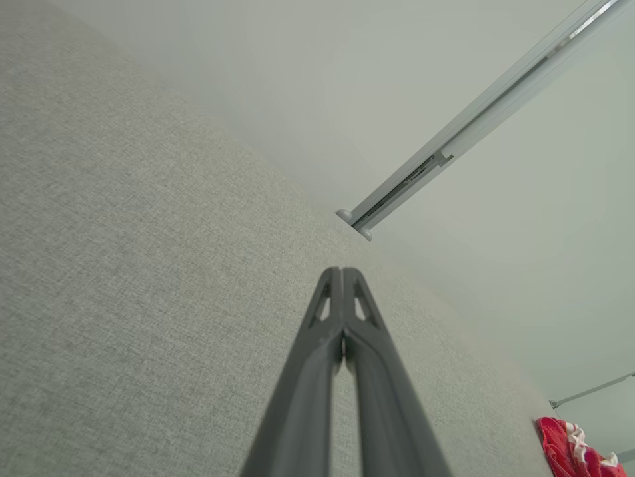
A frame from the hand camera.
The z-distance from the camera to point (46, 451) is 13.6 cm.
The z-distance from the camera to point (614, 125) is 60.4 cm.
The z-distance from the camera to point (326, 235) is 39.7 cm.
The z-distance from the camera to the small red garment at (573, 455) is 40.2 cm.
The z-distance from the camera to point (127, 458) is 15.1 cm.
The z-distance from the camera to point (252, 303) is 24.9 cm.
